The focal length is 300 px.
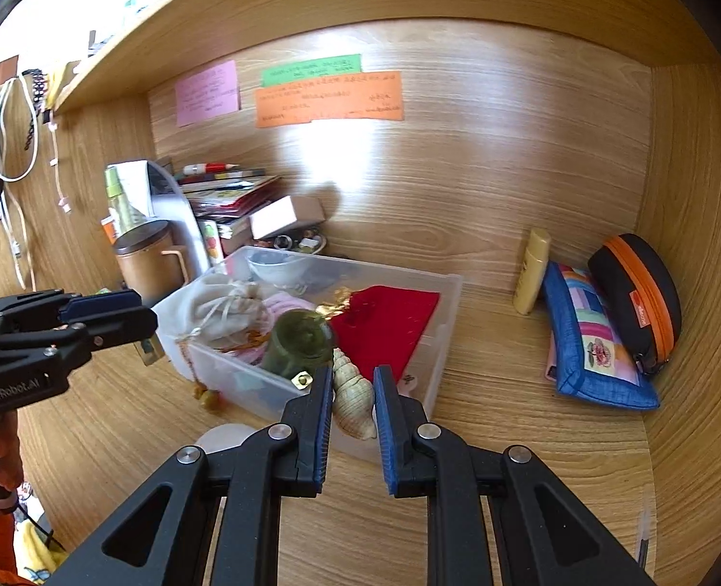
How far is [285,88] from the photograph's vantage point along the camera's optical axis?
322mm

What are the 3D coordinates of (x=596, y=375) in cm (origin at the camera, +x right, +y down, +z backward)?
(19.5, 6.5, -18.1)

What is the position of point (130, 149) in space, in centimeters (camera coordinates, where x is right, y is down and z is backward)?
(-41.6, -26.8, -37.7)

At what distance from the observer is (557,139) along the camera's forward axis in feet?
0.83

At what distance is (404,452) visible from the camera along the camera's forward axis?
70 millimetres

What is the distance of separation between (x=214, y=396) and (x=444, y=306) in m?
0.23

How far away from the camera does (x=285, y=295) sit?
12.96 inches

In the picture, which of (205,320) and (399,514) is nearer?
(399,514)

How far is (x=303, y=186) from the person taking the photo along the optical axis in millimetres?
399

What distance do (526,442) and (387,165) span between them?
13.18 inches

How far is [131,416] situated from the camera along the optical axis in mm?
212

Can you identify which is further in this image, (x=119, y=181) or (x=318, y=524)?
(x=119, y=181)

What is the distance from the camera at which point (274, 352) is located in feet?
0.55

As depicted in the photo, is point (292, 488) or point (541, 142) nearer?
point (292, 488)

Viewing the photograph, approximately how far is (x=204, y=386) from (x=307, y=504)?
136mm

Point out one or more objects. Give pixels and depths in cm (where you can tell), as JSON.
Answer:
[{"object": "cream spiral seashell", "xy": [352, 396], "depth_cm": 10.8}, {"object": "blue patchwork pouch", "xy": [591, 343], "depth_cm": 19.7}, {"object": "green glass jar", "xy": [299, 345]}, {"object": "yellow tube", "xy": [533, 271], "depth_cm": 29.7}, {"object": "red cloth pouch", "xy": [384, 319], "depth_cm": 19.9}]

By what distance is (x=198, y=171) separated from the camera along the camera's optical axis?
0.38 m

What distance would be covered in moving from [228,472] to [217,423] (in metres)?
0.20
